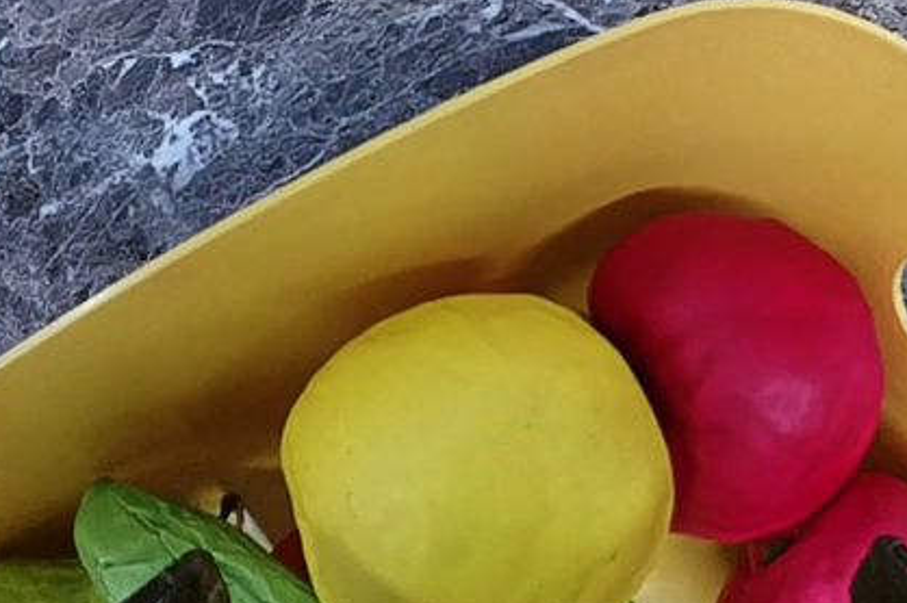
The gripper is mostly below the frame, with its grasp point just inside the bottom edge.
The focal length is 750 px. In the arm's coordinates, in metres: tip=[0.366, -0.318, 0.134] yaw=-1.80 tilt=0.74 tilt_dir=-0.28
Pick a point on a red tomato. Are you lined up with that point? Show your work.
Red tomato: pixel (745, 330)
Spot straight below the gripper: (538, 573)
Error right in the image ≈ 0.044 m
Error up in the image ≈ 0.043 m
Image right, in the arm's axes = (cos(yaw), sin(yaw)) = (cos(-1.80), sin(-1.80)) = (-0.227, -0.974)
Image up, in the arm's axes = (-sin(yaw), cos(yaw)) = (0.974, -0.227)
Move = error right * image right + error up * image up = 0.044 * (-0.227, -0.974) + 0.043 * (0.974, -0.227) = (0.032, -0.053) m
New position = tip + move = (0.366, -0.318) + (0.032, -0.053) = (0.398, -0.371) m
Length of the move = sqrt(0.032^2 + (-0.053)^2) = 0.062 m
Lined up (within 0.02 m)? 0.062 >= 0.02, so no
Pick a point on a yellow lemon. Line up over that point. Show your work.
Yellow lemon: pixel (474, 458)
Spot straight below the gripper: (538, 573)
Error right in the image ≈ -0.010 m
Error up in the image ≈ 0.019 m
Image right, in the arm's axes = (cos(yaw), sin(yaw)) = (cos(-1.80), sin(-1.80)) = (-0.227, -0.974)
Image up, in the arm's axes = (-sin(yaw), cos(yaw)) = (0.974, -0.227)
Move = error right * image right + error up * image up = -0.010 * (-0.227, -0.974) + 0.019 * (0.974, -0.227) = (0.021, 0.005) m
New position = tip + move = (0.366, -0.318) + (0.021, 0.005) = (0.387, -0.313) m
Length of the move = sqrt(0.021^2 + 0.005^2) = 0.022 m
Lined up already (within 0.02 m)? 0.022 >= 0.02, so no
